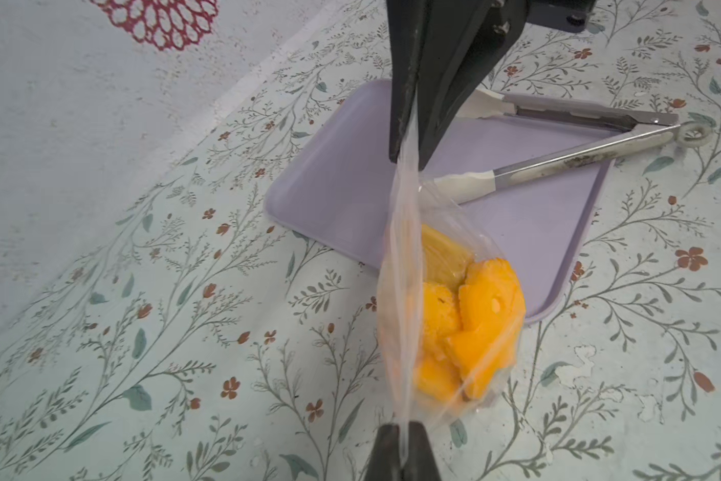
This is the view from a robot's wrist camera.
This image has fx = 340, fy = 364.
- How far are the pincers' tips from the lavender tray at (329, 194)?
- approximately 11.2 inches
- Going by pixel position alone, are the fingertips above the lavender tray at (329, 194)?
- no
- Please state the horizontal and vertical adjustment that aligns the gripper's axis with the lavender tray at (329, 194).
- 3.2 inches to the left and 1.0 inches down
